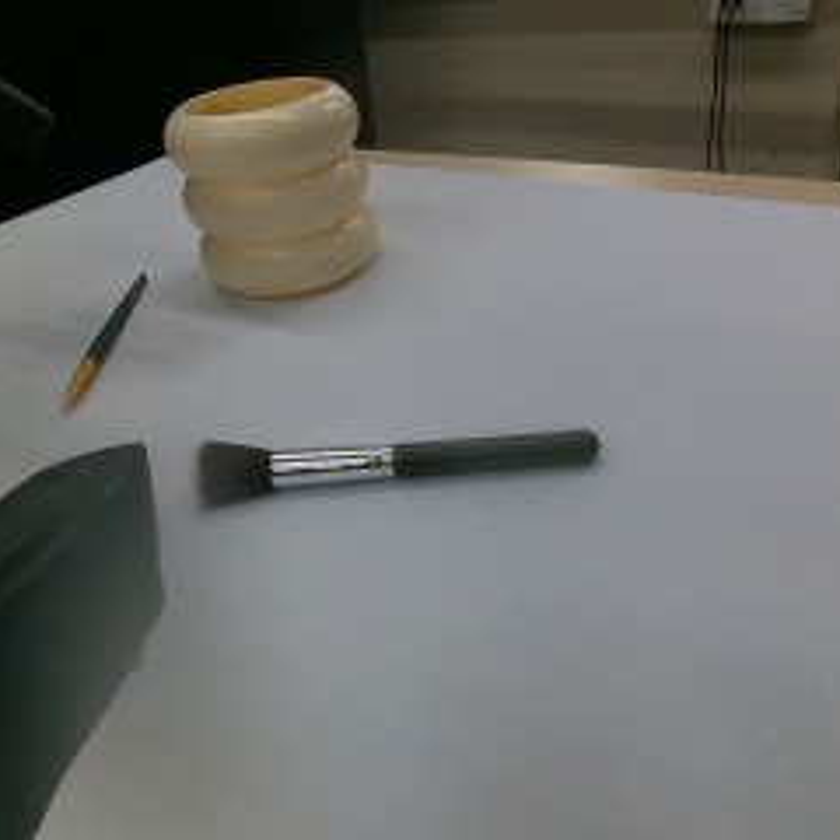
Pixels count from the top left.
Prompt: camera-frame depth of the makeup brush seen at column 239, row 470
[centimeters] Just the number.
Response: 28.1

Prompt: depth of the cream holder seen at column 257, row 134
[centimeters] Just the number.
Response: 36.7

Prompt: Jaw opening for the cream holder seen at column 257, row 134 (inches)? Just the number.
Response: 3.8

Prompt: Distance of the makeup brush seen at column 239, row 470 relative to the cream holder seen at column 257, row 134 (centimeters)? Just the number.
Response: 17.9

